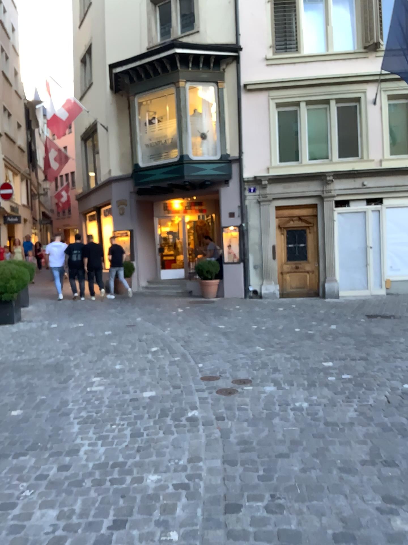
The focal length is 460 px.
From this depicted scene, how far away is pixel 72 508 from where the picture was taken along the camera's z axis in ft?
7.32

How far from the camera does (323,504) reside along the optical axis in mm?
2193

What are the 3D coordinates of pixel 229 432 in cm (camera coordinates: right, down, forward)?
(18, 113, 312)

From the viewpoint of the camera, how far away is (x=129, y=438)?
121 inches

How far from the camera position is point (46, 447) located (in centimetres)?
297

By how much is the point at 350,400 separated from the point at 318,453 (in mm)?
1042

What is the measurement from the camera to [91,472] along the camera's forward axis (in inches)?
102

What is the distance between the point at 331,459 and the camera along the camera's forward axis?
264cm

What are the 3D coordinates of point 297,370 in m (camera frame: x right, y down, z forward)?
(0.95, 1.04, 4.59)

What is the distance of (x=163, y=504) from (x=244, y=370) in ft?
8.18

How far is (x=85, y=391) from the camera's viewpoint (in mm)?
4121

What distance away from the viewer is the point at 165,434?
3.12 m

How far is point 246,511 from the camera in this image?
2176 mm

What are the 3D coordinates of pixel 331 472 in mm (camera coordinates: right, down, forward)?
(700, 1121, 2494)
